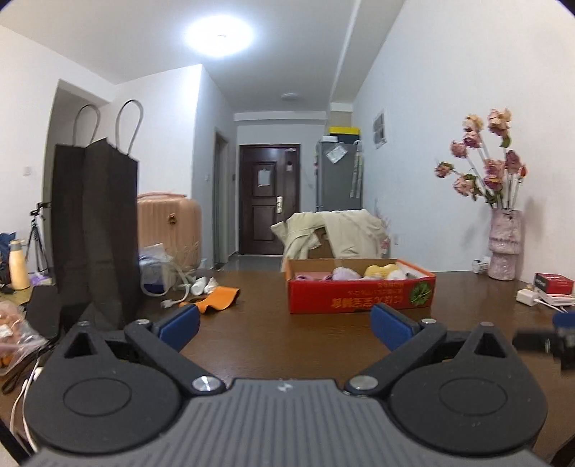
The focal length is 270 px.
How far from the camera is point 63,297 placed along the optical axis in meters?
0.32

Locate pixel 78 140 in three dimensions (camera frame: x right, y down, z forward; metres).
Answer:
(-2.986, -1.427, 2.782)

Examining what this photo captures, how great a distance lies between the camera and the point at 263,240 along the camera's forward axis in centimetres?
509.3

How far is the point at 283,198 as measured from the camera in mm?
5021

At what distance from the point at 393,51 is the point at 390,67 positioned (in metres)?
0.16

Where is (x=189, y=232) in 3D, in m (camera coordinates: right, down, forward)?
(-0.272, -0.019, 0.726)

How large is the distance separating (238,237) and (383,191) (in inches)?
130.21

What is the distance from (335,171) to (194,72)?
217.2 cm

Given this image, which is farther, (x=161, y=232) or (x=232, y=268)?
(x=232, y=268)

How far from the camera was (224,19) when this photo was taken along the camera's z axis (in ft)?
5.93

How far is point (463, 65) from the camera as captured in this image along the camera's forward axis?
2.830 feet

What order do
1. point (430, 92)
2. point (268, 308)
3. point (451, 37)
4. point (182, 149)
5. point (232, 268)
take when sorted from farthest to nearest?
1. point (232, 268)
2. point (182, 149)
3. point (430, 92)
4. point (451, 37)
5. point (268, 308)

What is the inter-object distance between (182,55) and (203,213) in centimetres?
202.7

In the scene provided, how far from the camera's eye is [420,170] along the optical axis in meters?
1.56

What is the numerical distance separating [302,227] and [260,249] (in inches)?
148.26

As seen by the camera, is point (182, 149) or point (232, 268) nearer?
point (182, 149)

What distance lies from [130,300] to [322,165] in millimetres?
3064

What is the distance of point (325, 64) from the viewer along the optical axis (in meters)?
2.74

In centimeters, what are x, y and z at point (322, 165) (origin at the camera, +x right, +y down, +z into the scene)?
(44.9, -92.5, 322.0)

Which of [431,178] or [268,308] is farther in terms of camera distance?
[431,178]

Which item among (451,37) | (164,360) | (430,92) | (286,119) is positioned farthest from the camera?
(286,119)

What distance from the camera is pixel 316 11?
1708 millimetres

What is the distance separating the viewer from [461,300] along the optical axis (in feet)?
1.82
